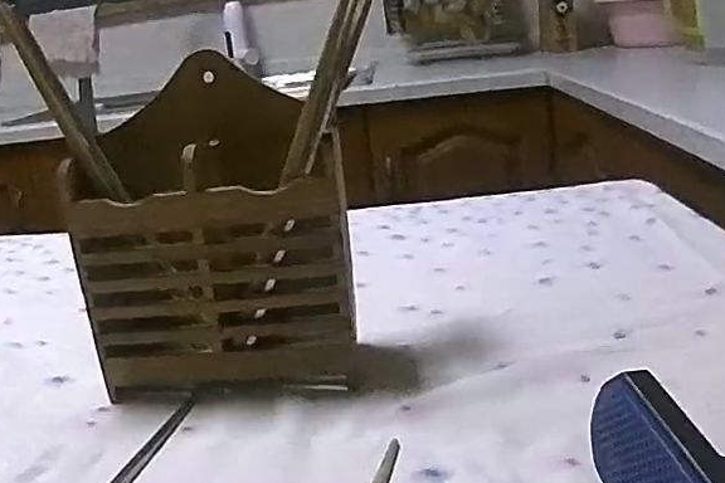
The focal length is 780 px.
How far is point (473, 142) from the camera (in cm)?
143.8
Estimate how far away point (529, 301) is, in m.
0.471
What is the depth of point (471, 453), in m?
0.312
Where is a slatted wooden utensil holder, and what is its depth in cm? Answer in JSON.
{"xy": [217, 281], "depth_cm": 39.7}
